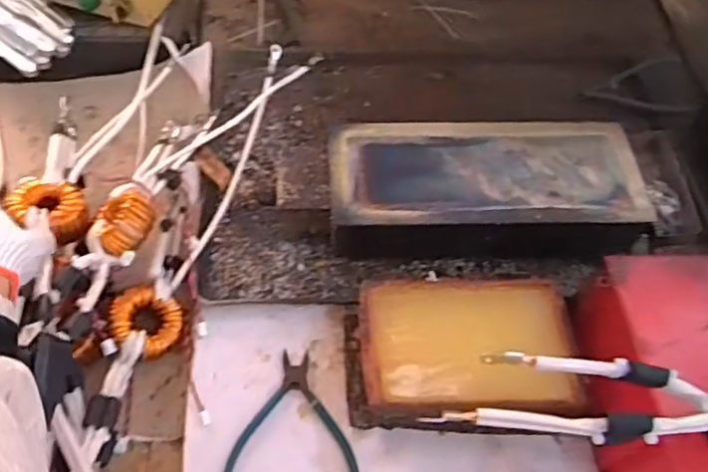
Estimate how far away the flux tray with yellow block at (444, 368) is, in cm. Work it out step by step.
Endpoints: (344, 360), (578, 345)
Real span ≈ 22.6 cm
Apparent span = √((578 - 344)² + (360 - 345)²) = 234 px
Focal length ≈ 610 px
Depth = focal length · real span / apparent span = 610 · 22.6 / 234 = 58.9 cm
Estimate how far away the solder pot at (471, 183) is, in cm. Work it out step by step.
Endpoints: (329, 189), (647, 191)
Real span ≈ 36.4 cm
Apparent span = √((647 - 329)² + (191 - 189)²) = 318 px
Depth = focal length · real span / apparent span = 610 · 36.4 / 318 = 69.8 cm
